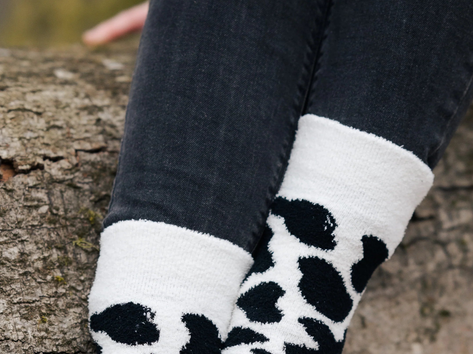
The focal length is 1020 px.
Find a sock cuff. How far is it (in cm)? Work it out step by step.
Pixel: (167, 267)
Opposite edges: (98, 262), (246, 273)
Size in the image = sqrt((246 - 98)**2 + (273 - 262)**2) = 148 px
Physical size ~ 9.3 cm
Depth = focal length * physical size / size in the image = 1020 * 9.3 / 148 = 64.1 cm
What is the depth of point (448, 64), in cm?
66.7
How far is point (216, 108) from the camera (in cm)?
65.8
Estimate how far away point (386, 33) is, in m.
0.658
